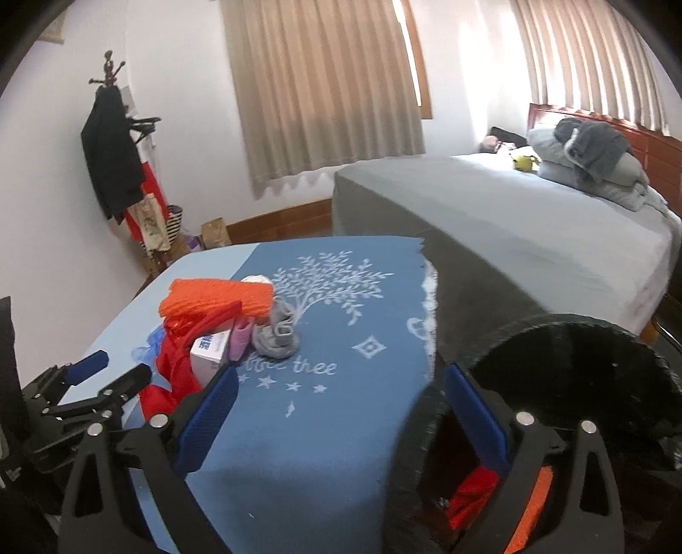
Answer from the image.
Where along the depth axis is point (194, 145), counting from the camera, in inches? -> 64.5 inches.
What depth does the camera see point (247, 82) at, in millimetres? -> 1446 millimetres.
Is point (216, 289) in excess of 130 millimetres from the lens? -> Yes.
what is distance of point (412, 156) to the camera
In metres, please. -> 2.081 metres.
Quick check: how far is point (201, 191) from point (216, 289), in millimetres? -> 2091 millimetres.
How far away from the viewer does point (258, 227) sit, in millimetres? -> 2179 millimetres.
